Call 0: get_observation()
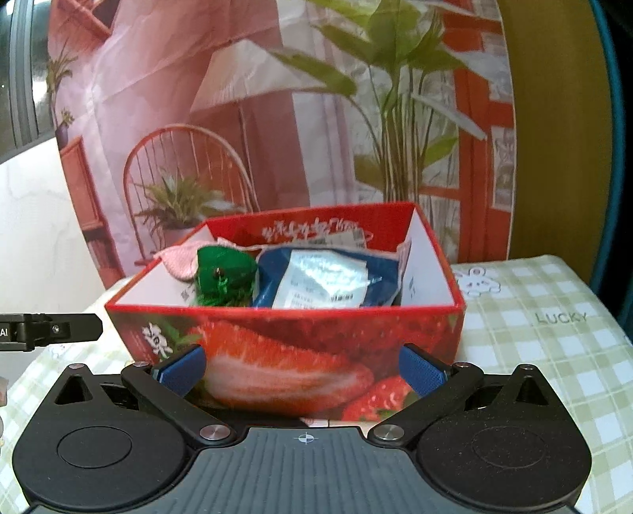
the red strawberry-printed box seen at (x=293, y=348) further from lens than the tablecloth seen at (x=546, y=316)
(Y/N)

N

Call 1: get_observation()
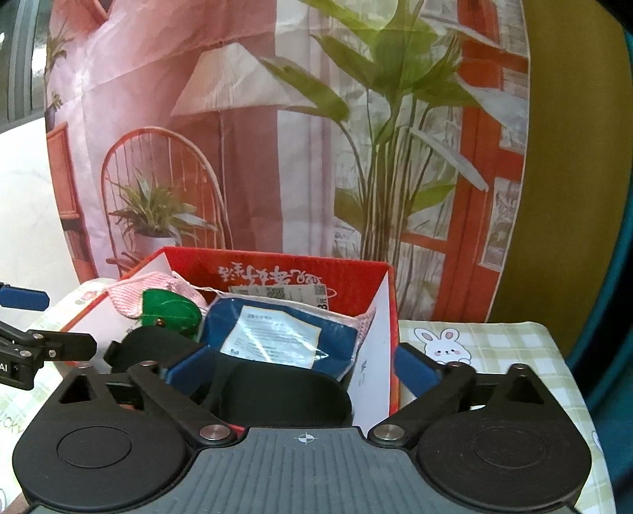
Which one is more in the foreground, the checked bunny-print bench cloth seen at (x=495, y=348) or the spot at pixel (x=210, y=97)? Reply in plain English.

Between the checked bunny-print bench cloth seen at (x=495, y=348) and the spot at pixel (x=210, y=97), the lens is nearest to the checked bunny-print bench cloth seen at (x=495, y=348).

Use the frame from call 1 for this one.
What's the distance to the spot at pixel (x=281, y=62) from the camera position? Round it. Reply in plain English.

The spot at pixel (x=281, y=62) lies at roughly 0.38 metres from the camera.

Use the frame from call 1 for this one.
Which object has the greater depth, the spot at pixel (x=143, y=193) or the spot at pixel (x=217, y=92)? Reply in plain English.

Seen from the camera, of the spot at pixel (x=143, y=193) and the spot at pixel (x=217, y=92) the further one is the spot at pixel (x=143, y=193).

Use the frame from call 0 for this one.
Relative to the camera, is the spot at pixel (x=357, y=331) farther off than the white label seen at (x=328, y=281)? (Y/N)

N

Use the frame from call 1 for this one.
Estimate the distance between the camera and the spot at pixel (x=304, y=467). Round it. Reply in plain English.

Measured from the camera, the spot at pixel (x=304, y=467) is 0.05 metres away.

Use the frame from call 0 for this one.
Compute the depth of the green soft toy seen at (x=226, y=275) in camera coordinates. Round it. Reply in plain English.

Seen from the camera, the green soft toy seen at (x=226, y=275) lies at a depth of 0.31 metres.

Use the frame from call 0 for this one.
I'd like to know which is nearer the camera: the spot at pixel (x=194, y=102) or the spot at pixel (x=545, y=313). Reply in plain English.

In the depth comparison of the spot at pixel (x=194, y=102) and the spot at pixel (x=545, y=313), the closer one is the spot at pixel (x=545, y=313).

